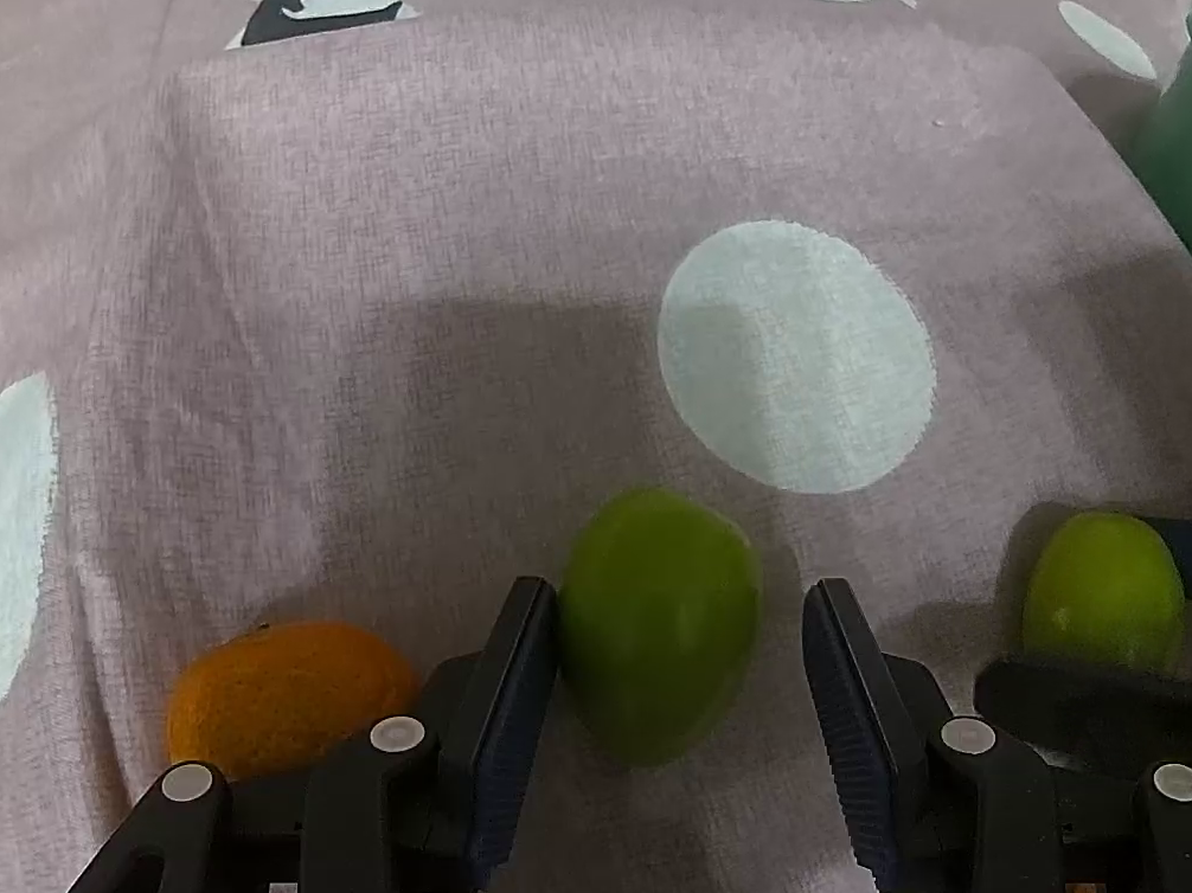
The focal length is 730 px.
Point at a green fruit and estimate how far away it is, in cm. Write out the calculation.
Pixel: (658, 628)
Edges: (561, 599), (747, 658)
Apparent size = sqrt((747 - 561)^2 + (658 - 599)^2) = 195 px
Actual size: about 3.1 cm
Depth = focal length * actual size / apparent size = 730 * 3.1 / 195 = 11.6 cm
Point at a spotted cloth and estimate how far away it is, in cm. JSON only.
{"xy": [347, 94], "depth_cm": 15.7}
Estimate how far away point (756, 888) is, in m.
0.114
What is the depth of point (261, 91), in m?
0.149
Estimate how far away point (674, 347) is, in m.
0.166
